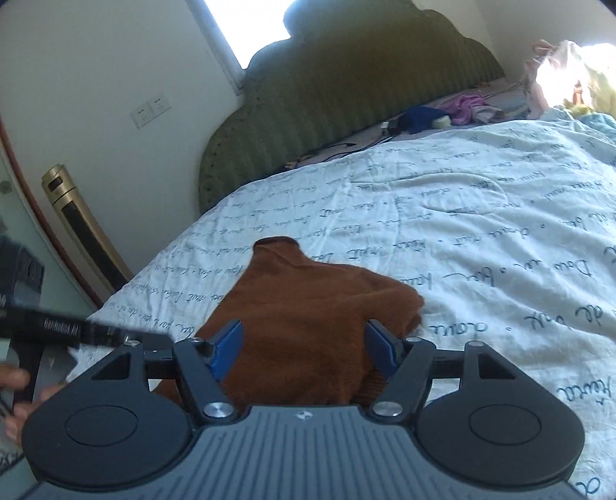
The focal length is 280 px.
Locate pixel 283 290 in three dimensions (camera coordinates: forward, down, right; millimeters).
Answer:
(319, 39, -21)

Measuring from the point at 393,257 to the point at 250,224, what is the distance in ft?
1.241

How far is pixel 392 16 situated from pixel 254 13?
726 mm

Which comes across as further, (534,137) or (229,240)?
(229,240)

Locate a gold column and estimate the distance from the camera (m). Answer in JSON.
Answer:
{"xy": [81, 231], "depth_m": 0.885}

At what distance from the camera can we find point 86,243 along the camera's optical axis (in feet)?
2.975

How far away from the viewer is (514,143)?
37.4 cm

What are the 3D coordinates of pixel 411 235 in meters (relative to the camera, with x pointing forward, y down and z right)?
(0.339, -0.025, 0.135)

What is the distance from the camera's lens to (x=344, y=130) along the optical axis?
1.251 meters

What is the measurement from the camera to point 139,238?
118.6 centimetres

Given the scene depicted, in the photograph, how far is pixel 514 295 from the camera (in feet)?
0.619

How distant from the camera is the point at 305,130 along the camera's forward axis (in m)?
1.200

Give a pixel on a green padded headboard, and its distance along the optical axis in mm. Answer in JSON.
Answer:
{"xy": [347, 100], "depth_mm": 1199}

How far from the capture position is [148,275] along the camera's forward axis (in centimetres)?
62.0

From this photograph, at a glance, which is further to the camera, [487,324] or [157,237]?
[157,237]

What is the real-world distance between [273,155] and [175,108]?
1.632ft

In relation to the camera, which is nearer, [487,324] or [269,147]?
[487,324]

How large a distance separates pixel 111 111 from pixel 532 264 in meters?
1.451

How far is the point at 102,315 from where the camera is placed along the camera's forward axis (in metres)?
0.561
